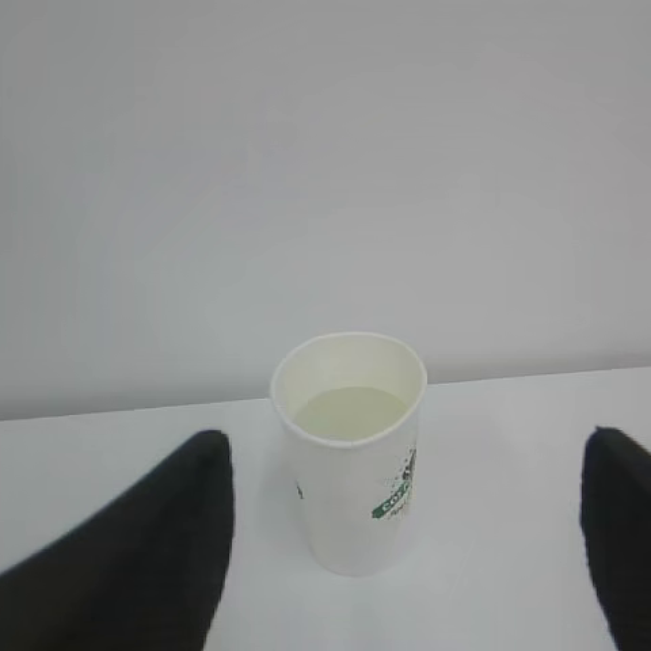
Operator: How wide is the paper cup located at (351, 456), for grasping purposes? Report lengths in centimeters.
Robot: 6.8 cm
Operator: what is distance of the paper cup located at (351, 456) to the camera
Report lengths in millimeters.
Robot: 305 mm
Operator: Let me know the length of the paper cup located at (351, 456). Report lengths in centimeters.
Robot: 13.2 cm
